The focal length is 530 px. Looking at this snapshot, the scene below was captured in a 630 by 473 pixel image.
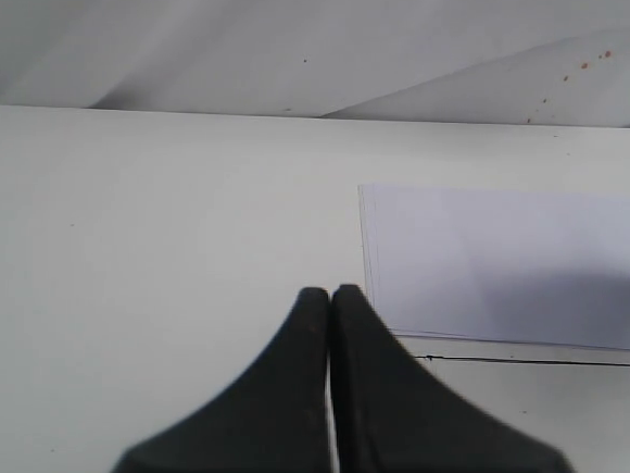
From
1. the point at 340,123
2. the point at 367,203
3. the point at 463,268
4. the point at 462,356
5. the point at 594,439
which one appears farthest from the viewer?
the point at 340,123

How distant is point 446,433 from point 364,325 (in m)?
0.035

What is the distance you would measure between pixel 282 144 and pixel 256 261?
21.8 cm

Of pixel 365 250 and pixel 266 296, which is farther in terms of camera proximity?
pixel 365 250

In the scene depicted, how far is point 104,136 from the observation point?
1.991 ft

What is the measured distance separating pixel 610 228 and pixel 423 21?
0.300 m

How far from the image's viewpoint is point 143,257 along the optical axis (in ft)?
1.440

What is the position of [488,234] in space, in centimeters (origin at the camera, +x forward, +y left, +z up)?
(48.7, -15.8, 0.2)

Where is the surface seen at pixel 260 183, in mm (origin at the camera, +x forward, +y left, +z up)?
(542, 56, 54)

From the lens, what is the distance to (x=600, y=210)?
530mm

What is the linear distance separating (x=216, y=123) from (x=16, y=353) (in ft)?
1.214

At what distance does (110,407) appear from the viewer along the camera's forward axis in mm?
329

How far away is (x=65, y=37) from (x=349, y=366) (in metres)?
0.626

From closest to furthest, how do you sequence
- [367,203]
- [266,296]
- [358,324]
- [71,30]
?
1. [358,324]
2. [266,296]
3. [367,203]
4. [71,30]

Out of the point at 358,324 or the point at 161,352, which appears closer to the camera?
the point at 358,324

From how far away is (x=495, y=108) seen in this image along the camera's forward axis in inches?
26.88

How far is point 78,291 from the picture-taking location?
1.328 ft

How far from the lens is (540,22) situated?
604 millimetres

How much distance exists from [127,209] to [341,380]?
1.438ft

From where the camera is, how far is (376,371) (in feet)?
0.268

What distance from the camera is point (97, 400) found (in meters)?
0.332

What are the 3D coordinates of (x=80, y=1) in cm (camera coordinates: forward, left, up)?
(56.3, 24.8, 24.9)

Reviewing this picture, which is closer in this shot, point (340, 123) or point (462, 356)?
point (462, 356)
